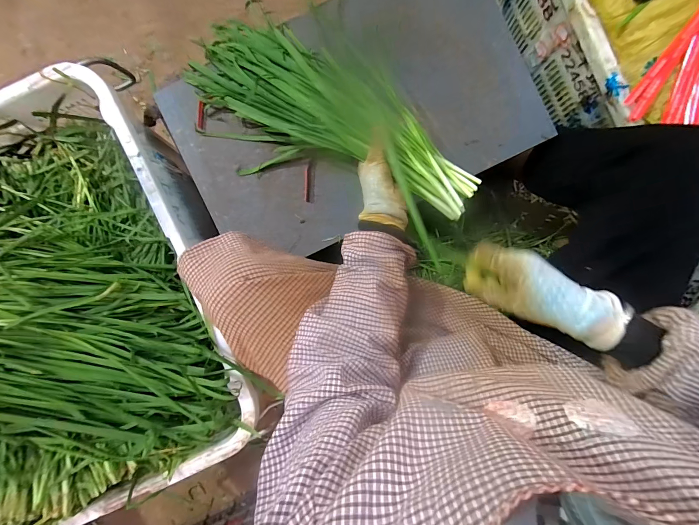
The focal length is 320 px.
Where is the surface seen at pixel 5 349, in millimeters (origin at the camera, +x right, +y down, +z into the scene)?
(-484, 122, 448)

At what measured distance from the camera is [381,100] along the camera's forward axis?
17.64 inches

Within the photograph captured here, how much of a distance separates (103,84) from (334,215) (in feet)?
1.372

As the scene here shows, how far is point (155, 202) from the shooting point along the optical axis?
1.664ft

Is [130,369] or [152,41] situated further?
[152,41]

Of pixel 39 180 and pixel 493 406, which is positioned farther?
pixel 39 180

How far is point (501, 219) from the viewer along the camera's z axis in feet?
2.671

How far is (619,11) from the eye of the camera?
46.9 centimetres

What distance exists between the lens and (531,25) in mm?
600

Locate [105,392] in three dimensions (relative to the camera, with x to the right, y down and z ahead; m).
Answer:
(-0.357, 0.190, 0.466)

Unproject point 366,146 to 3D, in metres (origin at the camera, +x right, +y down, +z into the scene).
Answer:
(0.024, -0.166, 0.457)

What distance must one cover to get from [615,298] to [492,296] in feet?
0.383

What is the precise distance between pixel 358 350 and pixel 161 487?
434 millimetres

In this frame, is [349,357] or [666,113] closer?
[349,357]

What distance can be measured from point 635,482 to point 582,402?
0.214 feet

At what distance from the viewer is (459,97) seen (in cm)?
55.5

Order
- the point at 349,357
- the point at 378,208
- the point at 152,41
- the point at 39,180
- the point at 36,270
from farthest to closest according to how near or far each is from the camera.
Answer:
the point at 152,41
the point at 39,180
the point at 36,270
the point at 378,208
the point at 349,357

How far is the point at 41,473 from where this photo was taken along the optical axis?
18.29 inches

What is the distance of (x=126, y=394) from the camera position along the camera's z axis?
480mm

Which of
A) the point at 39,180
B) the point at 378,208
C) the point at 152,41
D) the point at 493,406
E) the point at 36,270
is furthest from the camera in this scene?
the point at 152,41

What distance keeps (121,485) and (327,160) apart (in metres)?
0.632

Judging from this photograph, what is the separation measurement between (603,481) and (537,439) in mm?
42

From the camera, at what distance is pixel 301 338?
0.381 metres
